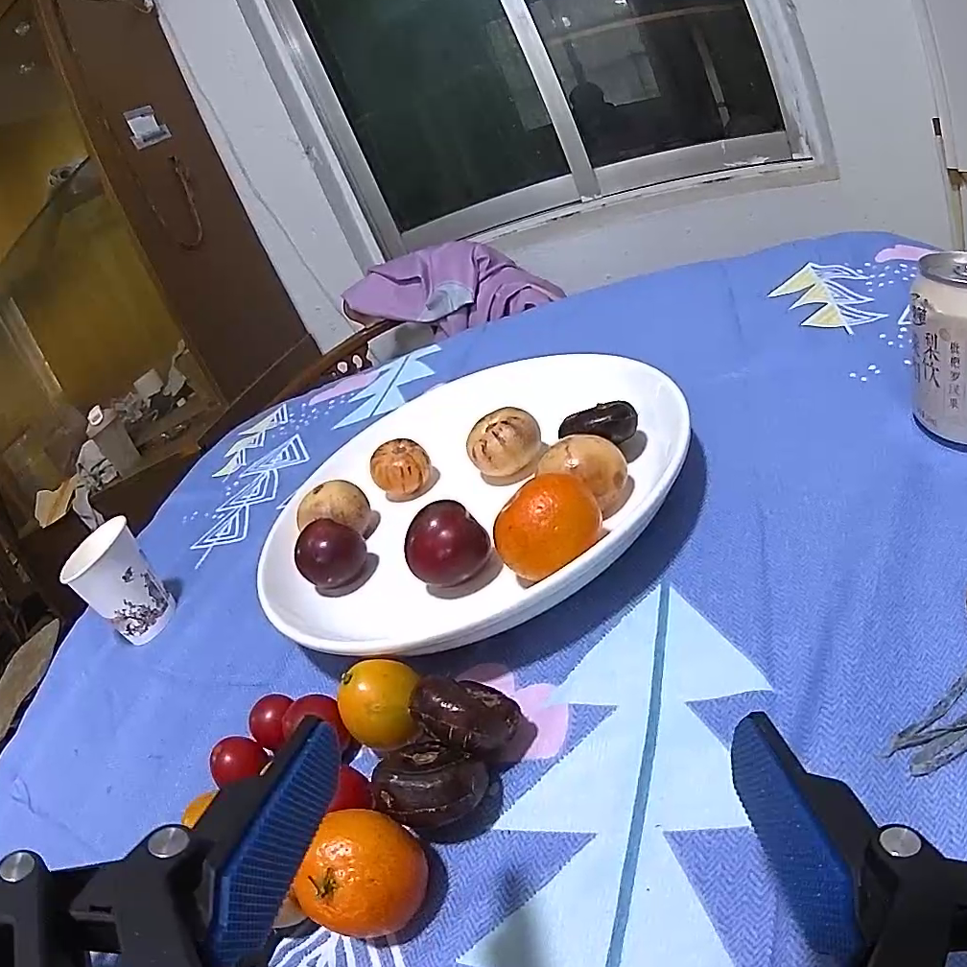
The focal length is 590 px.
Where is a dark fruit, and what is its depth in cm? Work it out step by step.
Pixel: (446, 540)
Edge pixels: (415, 516), (473, 576)
Size in the image = √((473 − 415)² + (576 − 516)²) = 83 px
Physical size ≈ 3.9 cm
Depth = focal length × physical size ÷ size in the image = 590 × 3.9 ÷ 83 = 27.7 cm
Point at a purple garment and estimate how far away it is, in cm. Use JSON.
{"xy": [457, 285], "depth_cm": 102.7}
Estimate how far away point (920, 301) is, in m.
0.22
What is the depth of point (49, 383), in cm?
138.0
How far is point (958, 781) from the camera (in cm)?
14.1
